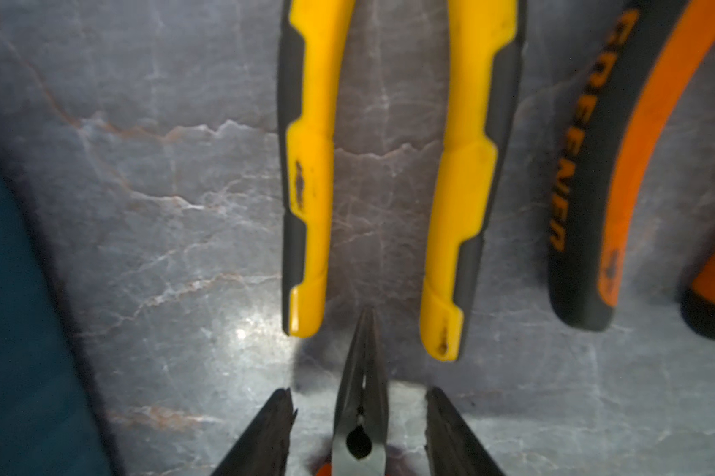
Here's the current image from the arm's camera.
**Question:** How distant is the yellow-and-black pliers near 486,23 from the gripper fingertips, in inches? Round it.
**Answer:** 4

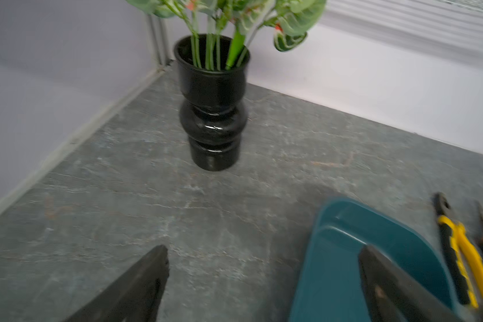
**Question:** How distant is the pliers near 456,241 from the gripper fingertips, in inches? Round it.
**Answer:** 16

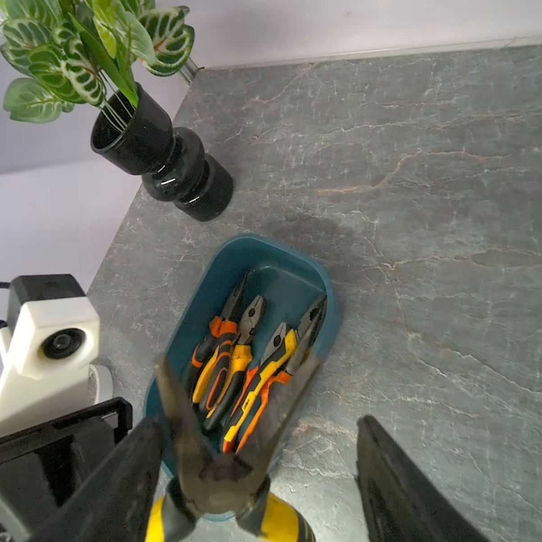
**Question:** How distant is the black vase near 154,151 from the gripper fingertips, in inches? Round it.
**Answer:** 14

